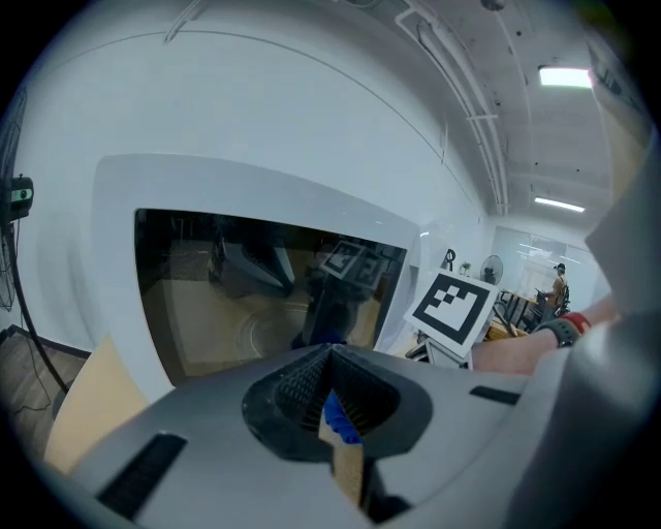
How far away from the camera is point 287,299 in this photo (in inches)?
5.25

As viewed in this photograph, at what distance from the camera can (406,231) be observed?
18.0 centimetres

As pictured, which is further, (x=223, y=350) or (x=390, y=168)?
(x=390, y=168)

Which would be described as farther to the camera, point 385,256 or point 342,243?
point 385,256

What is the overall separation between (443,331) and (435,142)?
2.251m

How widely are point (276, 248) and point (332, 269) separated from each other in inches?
2.19

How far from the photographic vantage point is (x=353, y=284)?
0.548ft

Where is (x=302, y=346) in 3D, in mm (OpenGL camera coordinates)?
(-32, -88, -158)

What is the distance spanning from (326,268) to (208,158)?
123mm

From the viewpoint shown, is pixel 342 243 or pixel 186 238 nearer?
pixel 186 238

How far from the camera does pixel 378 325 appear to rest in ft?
0.718

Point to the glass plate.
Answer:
[259,334]

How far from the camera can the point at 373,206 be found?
142 mm

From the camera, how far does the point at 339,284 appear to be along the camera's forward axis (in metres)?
0.157

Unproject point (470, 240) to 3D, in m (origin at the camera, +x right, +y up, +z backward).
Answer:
(2.789, 0.525, -2.501)

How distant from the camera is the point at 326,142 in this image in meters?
0.787

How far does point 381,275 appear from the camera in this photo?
185mm
